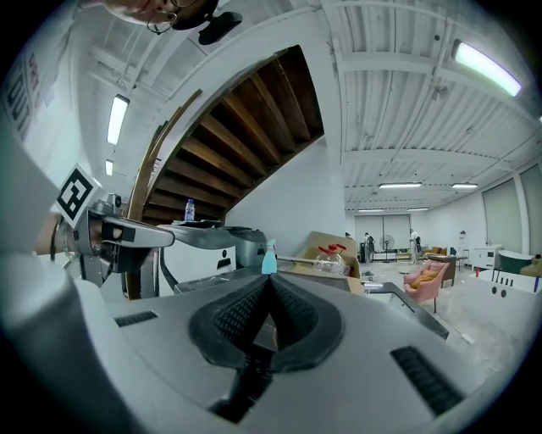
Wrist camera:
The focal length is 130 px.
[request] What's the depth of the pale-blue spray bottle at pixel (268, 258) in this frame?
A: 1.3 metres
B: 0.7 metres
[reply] B: 0.7 metres
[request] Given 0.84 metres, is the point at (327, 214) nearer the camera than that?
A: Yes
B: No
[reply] B: No
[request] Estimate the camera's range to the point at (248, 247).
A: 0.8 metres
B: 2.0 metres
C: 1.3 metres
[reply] C: 1.3 metres
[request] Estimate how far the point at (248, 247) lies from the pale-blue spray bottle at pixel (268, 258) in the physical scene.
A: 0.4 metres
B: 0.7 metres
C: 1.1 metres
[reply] B: 0.7 metres
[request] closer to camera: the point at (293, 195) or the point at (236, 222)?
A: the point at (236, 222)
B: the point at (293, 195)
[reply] B: the point at (293, 195)
